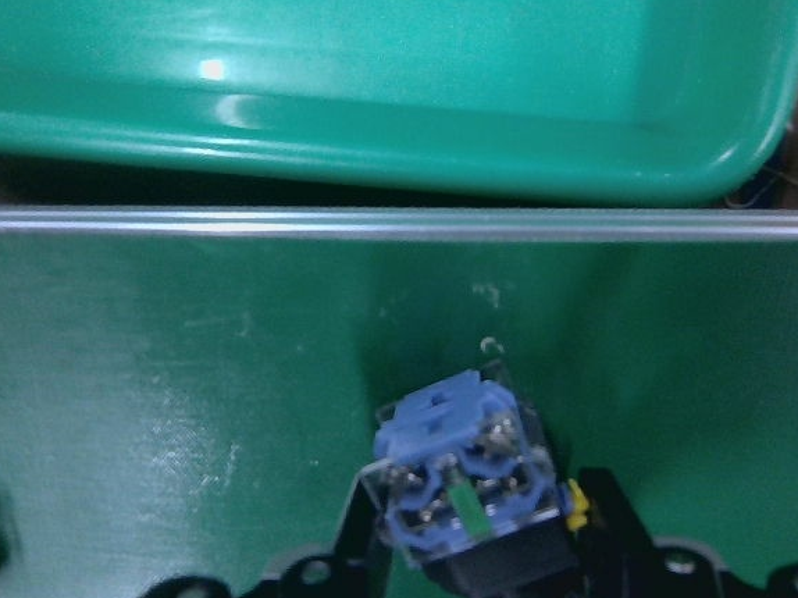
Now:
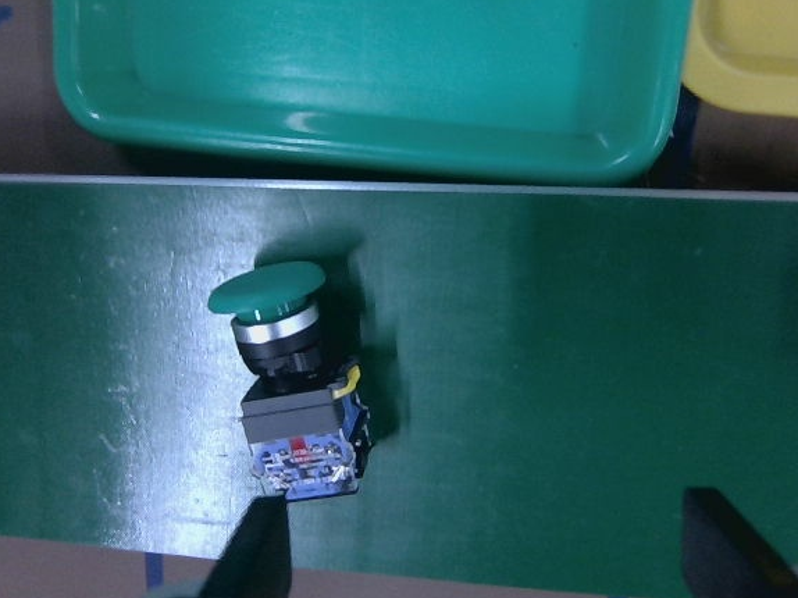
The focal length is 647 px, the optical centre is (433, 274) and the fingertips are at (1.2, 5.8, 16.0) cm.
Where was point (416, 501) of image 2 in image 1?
out of view
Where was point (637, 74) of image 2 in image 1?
[737, 40]
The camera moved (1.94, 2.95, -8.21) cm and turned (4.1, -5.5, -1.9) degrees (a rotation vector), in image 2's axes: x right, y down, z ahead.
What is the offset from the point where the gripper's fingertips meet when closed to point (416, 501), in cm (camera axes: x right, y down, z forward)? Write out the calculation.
In image 1: out of view, so can't triangulate
Depth by eye ≈ 24.0 cm
Right of the camera = (x − centre x) × depth / focal length = (416 − 433) × 24.0 / 647 = -0.6 cm
Down from the camera = (y − centre y) × depth / focal length = (501 − 274) × 24.0 / 647 = 8.4 cm
Offset = (right, down, depth) − fingertips = (-0.6, 8.4, 24.0) − (1.2, 5.8, 16.0) = (-1.8, 2.6, 8.0) cm
Between the fingers? no
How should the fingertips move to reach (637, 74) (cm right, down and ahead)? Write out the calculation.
In image 1: (737, 40)
Lens distortion: small
Corrected for the turn = (737, 40) rotated by (-4.1, 5.5, 1.9) degrees = (816, 92)
Shift in x = 816 − 637 = 179 px
Pixels from centre = 816 − 433 = 383 px
Depth = (focal length × move right − pixels from centre × move ahead) / shift = (647 × 1.94 − 383 × (-8.21)) / 179 = (1255.18 − (-3144.43)) / 179 = 4399.61 / 179 = 24.6 cm
Right of the camera = (x − centre x) × depth / focal length = (637 − 433) × 24.6 / 647 = 7.8 cm
Down from the camera = (y − centre y) × depth / focal length = (74 − 274) × 24.6 / 647 = -7.6 cm
Offset = (right, down, depth) − fingertips = (7.8, -7.6, 24.6) − (1.2, 5.8, 16.0) = (6.6, -13.4, 8.6) cm
Between the fingers? no
